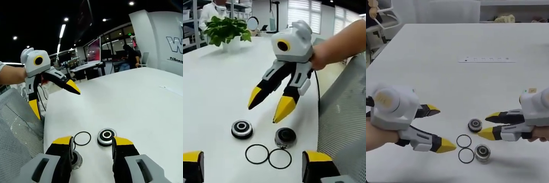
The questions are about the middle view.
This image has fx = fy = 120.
the dark-rimmed wheel at pixel [242, 130] - width: 4cm
